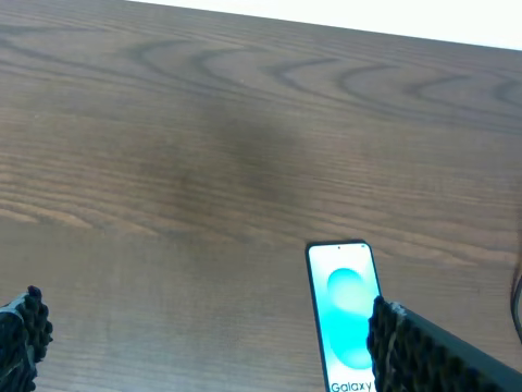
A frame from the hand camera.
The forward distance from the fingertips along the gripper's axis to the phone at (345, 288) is 9.1 in.
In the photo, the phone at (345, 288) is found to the right of the gripper.
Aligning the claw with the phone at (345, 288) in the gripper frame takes 5.7 in to the right and 7.3 in down.
